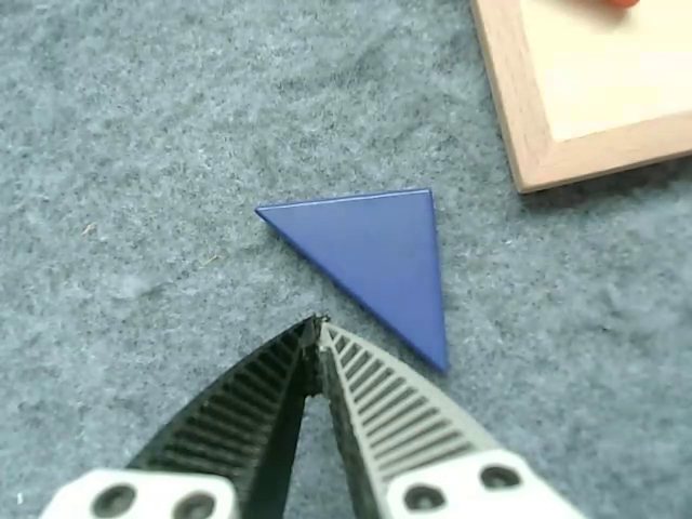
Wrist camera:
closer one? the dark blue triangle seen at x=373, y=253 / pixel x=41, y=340 Looks like the dark blue triangle seen at x=373, y=253.
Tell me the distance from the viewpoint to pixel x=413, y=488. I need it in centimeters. Looks like 7.1 centimeters.
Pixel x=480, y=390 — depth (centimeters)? Looks like 12.4 centimeters.
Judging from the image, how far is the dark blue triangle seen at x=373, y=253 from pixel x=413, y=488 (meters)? Roughly 0.062 meters in a straight line.
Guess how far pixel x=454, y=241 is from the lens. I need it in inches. About 5.1 inches.
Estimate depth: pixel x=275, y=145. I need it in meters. Around 0.139 meters.
